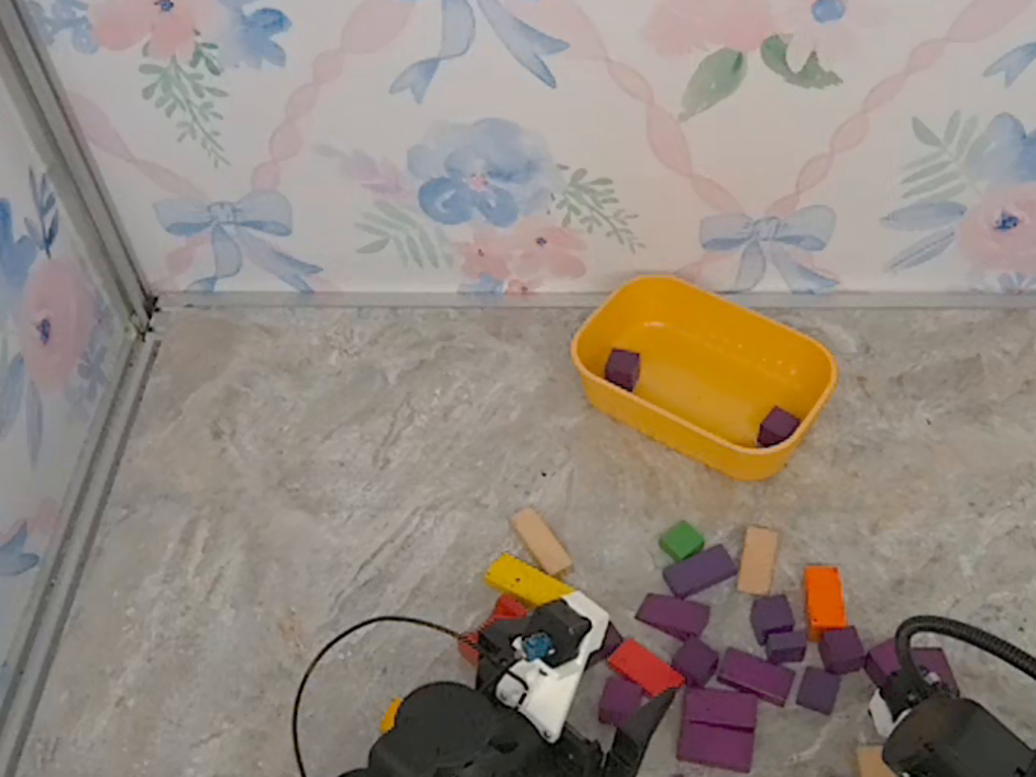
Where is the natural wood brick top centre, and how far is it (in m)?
(757, 560), 1.024 m
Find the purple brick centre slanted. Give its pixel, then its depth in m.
(744, 673), 0.956 m
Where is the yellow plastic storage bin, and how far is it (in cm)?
(713, 364), 116.6 cm
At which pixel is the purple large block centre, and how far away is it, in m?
(713, 729), 0.927 m
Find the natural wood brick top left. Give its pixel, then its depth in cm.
(546, 550), 102.5 cm
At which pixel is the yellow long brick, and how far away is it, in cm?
(528, 581), 100.2 cm
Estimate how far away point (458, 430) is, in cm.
112.5
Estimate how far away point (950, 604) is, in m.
1.006
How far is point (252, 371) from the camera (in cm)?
117.5
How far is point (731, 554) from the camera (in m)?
1.028
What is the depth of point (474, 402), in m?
1.145
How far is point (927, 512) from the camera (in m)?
1.067
